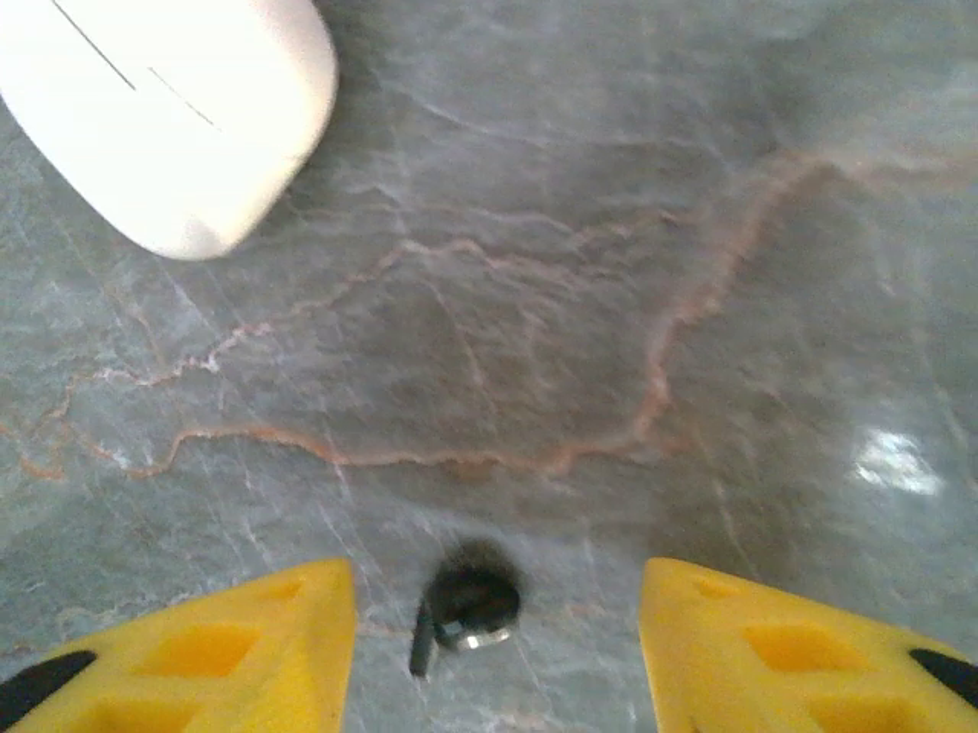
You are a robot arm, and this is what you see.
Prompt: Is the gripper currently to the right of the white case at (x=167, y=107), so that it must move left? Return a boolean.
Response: True

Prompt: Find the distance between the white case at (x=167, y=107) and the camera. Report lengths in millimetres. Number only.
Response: 76

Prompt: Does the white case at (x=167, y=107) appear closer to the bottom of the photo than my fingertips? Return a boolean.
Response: False

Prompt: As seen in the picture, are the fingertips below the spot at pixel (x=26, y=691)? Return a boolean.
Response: False

